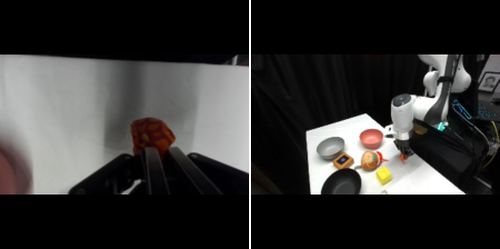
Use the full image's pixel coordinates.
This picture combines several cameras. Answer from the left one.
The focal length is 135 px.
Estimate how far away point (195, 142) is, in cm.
20.9
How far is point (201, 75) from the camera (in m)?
0.196
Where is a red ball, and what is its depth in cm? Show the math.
Position in the image: (151, 135)
Opposite edges: (132, 137), (175, 137)
Apparent size = 175 - 132 = 43 px
True size ≈ 4.3 cm
Depth = focal length × true size / apparent size = 135 × 4.3 / 43 = 13.5 cm
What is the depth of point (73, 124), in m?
0.198
